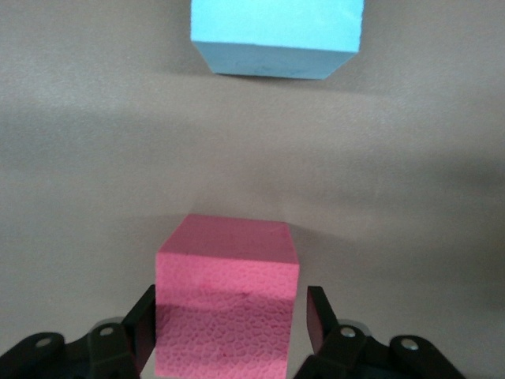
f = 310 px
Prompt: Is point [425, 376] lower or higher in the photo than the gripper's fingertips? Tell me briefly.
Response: Point [425, 376] is lower in the photo.

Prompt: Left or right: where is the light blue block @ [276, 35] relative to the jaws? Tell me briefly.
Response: I'm going with right.

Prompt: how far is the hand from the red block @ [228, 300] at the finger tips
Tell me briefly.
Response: The fingertips are 1.6 inches from the red block @ [228, 300].

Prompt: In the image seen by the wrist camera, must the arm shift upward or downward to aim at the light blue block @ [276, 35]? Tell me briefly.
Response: It has to go up to point at the light blue block @ [276, 35].

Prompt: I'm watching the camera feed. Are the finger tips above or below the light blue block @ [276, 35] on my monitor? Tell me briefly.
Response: The finger tips appear below the light blue block @ [276, 35] in the picture.

